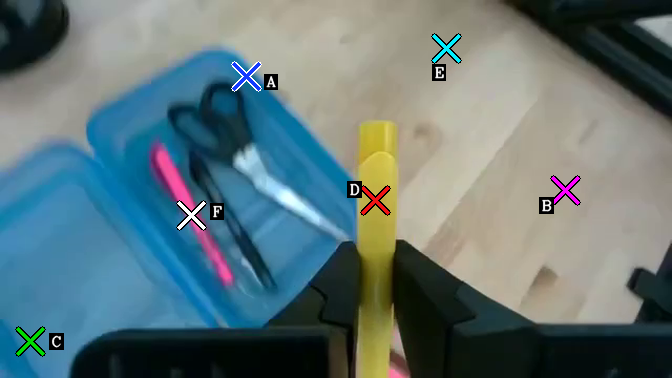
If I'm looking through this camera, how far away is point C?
about 9 inches
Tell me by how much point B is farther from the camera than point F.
about 3 inches
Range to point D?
about 4 inches
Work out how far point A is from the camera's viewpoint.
about 12 inches
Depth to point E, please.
about 15 inches
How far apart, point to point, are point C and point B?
about 19 inches
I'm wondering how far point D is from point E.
about 14 inches
